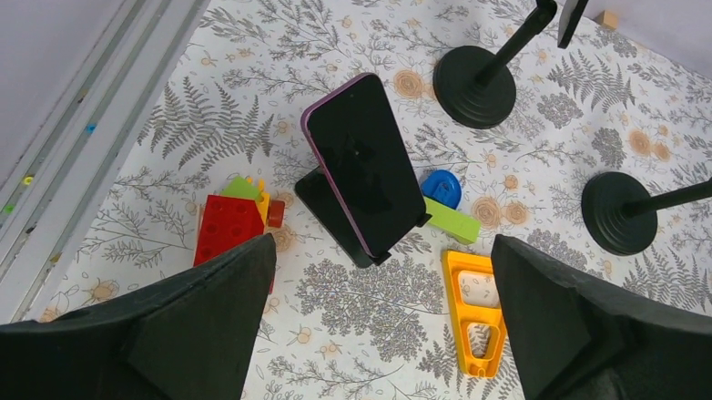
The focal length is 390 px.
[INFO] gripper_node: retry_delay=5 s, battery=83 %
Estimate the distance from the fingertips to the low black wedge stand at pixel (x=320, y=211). 26.2 cm
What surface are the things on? They are on a pale surface with a pattern of flowers, ferns and leaves.
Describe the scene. A phone with a dark screen rests on a black stand on a floral-patterned surface. Around it are colourful plastic pieces in red, green, blue and orange, and two black round-based stands are on the right. Two dark gripper fingers reach in from the bottom corners.
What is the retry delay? The retry delay is 5 s.
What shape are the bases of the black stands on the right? They are round, like flat discs.
